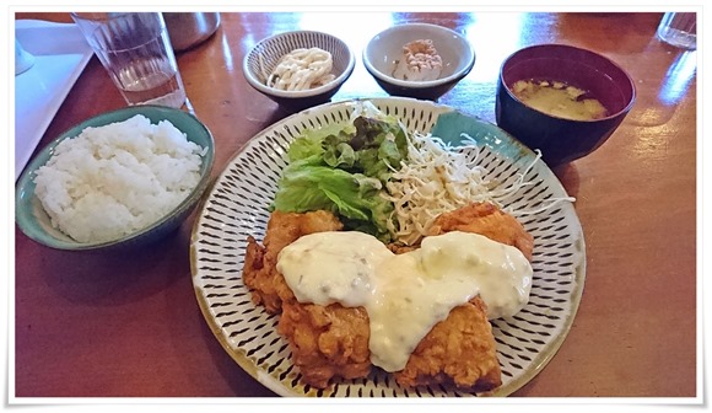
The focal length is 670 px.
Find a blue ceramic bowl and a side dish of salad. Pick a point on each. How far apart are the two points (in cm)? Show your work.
Blue ceramic bowl: pixel (145, 236), depth: about 41.0 cm
Side dish of salad: pixel (384, 177), depth: about 46.8 cm
Gap across the image: about 15.4 cm
Depth gap = 46.8 - 41.0 = 5.8 cm
Straight-line distance = sqrt(gap across the image^2 + depth gap^2) = sqrt(15.4^2 + 5.8^2) = 16.5 cm
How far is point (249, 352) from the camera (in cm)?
37.5
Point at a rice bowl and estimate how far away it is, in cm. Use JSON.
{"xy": [116, 182], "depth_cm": 44.3}
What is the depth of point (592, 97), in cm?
49.7
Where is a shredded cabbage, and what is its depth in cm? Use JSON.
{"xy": [445, 184], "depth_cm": 47.1}
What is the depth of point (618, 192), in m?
0.489
